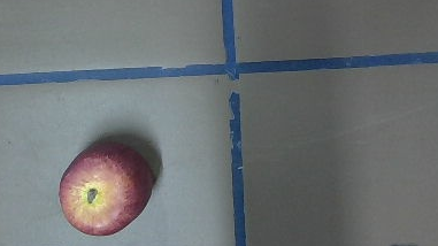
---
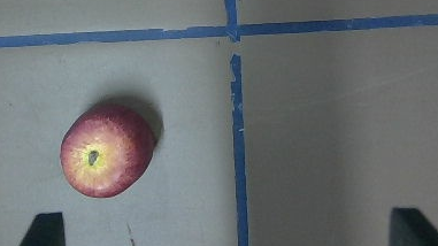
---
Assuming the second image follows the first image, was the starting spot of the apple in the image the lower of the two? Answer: Yes.
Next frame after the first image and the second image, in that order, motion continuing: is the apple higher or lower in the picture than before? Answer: Higher.
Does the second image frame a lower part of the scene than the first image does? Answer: Yes.
